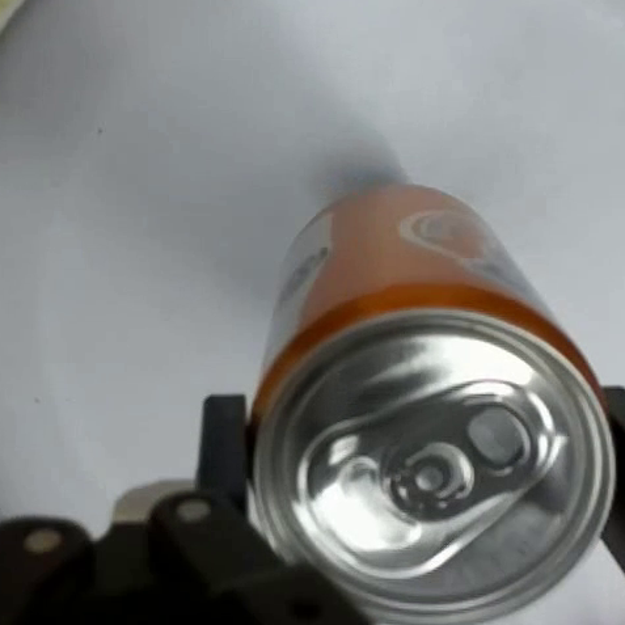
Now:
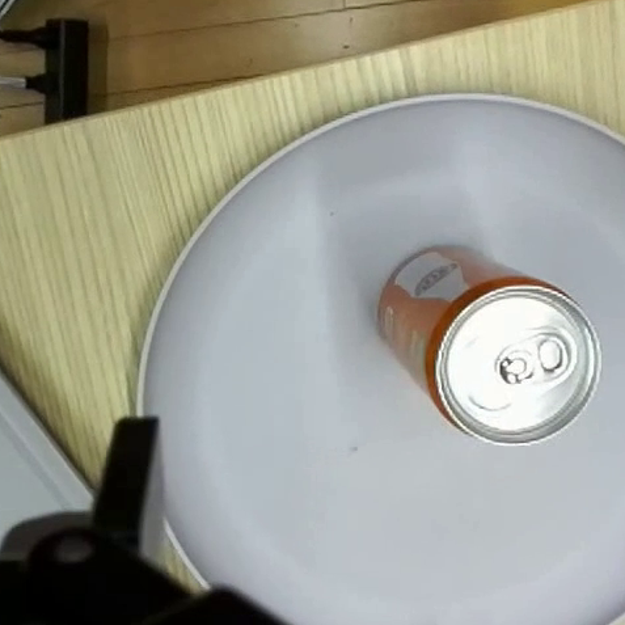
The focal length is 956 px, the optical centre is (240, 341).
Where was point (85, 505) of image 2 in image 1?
out of view
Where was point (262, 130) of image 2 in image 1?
out of view
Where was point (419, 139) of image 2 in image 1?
out of view
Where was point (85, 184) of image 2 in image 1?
out of view
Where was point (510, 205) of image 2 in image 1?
[349, 1]
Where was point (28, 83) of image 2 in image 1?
out of view
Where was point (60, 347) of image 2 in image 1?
out of view
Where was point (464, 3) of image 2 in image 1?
out of view
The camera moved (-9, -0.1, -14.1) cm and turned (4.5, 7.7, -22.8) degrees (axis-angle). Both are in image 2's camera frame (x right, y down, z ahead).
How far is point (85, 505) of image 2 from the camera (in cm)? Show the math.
Same point in image 1: out of view, so can't triangulate
Depth ≈ 41.2 cm
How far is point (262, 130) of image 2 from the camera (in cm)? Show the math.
Same point in image 1: out of view, so can't triangulate
Depth ≈ 39.5 cm
